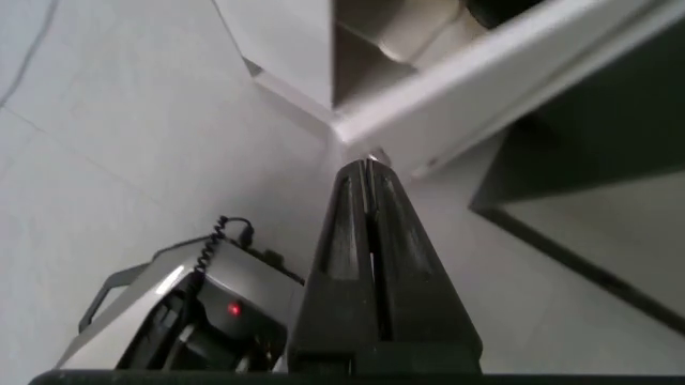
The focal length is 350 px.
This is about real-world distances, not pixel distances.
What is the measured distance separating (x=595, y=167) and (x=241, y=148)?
2.895ft

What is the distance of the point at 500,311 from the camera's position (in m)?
1.030

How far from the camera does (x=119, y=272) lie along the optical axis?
882mm

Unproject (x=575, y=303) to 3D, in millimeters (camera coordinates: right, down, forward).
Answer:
(685, 326, 1015)

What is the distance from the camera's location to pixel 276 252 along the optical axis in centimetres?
104.1

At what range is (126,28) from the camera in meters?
1.056

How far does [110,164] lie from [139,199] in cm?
13.6

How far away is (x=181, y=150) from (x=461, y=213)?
0.862 m

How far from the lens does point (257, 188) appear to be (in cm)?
106.0

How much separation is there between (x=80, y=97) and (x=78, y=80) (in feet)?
0.175

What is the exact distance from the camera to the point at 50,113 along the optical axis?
1.016 m

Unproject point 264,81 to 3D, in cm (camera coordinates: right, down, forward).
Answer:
(-23.4, -33.8, 106.6)

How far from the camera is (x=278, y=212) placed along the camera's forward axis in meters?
1.063

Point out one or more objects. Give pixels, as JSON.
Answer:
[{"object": "open door", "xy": [482, 86]}]

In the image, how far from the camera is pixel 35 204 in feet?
3.250
